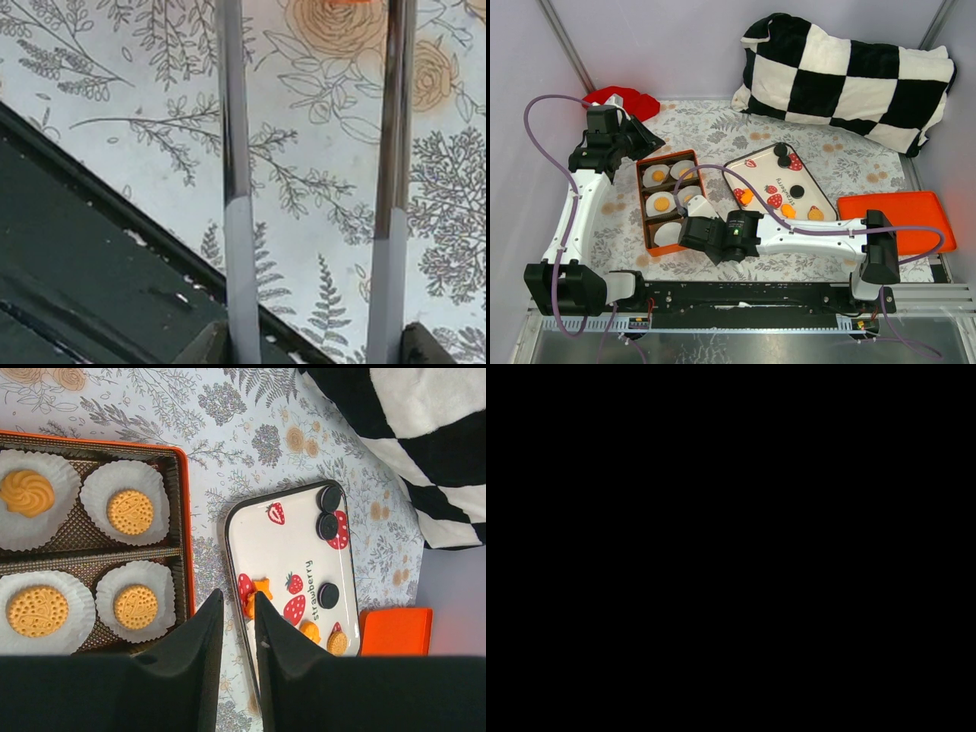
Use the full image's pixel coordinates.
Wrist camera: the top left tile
How far off is the counter at pixel column 120, row 68 from whoever took this picture in m?
Answer:
Roughly 0.275 m.
How far off is the spot at pixel column 372, row 83 from whoever took this picture in m?
Answer:
Roughly 0.273 m.
How far off is the spot at pixel column 290, row 116 from whoever took this picture in m?
Answer:
Roughly 0.277 m.
How far off is the spot at pixel column 120, row 7 from whoever took this picture in m?
Answer:
Roughly 0.270 m.
How far off is the spot at pixel column 459, row 102 from whoever took this picture in m?
Answer:
Roughly 0.274 m.
How far off is the spot at pixel column 196, row 263 from whoever took this picture in m?
Answer:
Roughly 0.292 m.
